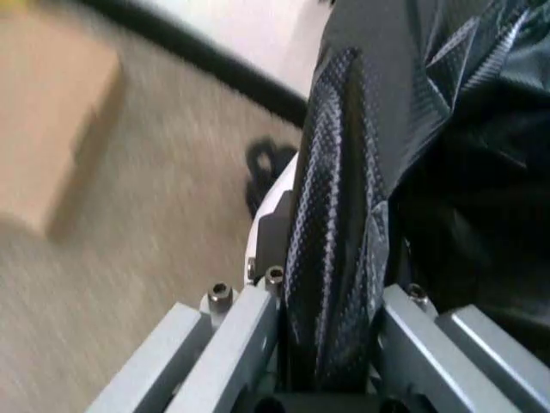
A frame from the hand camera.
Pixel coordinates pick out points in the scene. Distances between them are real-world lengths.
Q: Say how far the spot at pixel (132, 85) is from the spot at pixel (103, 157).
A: Around 9.4 centimetres, point to point.
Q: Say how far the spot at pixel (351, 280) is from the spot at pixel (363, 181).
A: Around 2.1 centimetres, point to point.
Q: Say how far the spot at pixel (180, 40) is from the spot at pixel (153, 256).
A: Around 23.8 centimetres, point to point.
